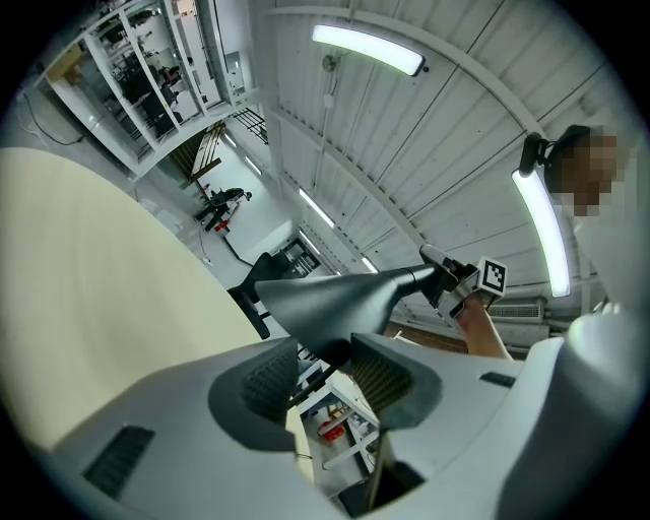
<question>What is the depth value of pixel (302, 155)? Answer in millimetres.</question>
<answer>That's 3138 millimetres.</answer>
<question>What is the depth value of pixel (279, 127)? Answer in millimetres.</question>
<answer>That's 2861 millimetres.</answer>
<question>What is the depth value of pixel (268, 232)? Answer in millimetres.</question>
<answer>That's 4511 millimetres.</answer>
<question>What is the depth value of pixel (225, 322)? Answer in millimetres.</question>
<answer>That's 527 millimetres.</answer>
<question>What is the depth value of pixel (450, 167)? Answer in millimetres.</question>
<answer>That's 1220 millimetres.</answer>
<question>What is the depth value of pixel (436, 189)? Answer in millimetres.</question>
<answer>That's 1536 millimetres.</answer>
